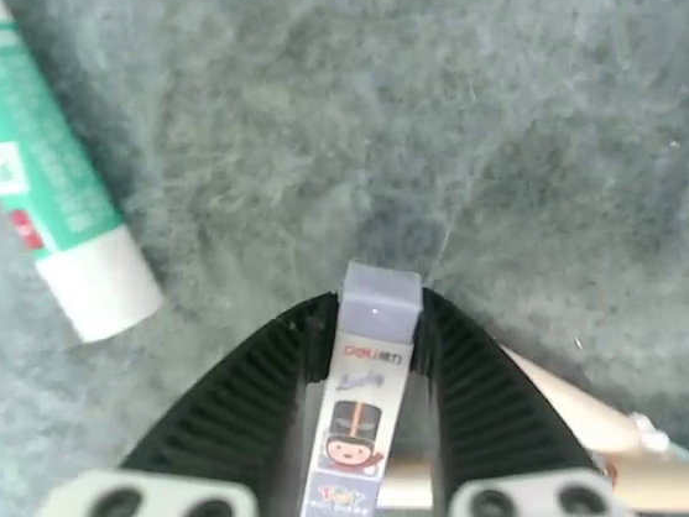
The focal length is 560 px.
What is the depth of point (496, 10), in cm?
11.5
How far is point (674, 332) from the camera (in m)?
0.136
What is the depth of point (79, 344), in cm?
14.6
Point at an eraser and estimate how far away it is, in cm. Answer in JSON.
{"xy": [368, 398], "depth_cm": 12.2}
